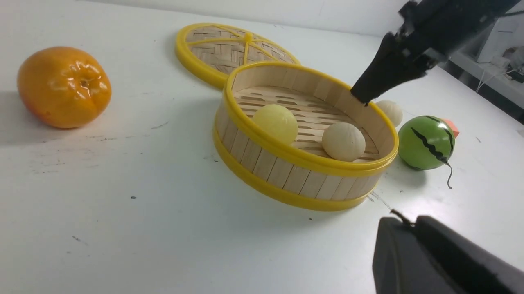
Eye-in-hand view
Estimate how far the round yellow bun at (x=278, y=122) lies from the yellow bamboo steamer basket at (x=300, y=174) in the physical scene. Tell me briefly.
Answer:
Straight line: 69 mm.
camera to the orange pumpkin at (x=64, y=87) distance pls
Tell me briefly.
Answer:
Around 336 mm.
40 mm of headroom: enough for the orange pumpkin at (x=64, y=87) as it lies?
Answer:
No.
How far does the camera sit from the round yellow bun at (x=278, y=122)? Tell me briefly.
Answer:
406 mm, roughly.
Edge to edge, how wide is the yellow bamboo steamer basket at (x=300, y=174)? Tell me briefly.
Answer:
roughly 194 mm
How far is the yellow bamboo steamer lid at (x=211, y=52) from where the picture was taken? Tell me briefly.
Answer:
Around 568 mm.
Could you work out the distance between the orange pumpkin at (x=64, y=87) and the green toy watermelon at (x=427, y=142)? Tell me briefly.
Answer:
425 mm or so.
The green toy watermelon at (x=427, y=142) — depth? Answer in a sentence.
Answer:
It's roughly 487 mm from the lens.
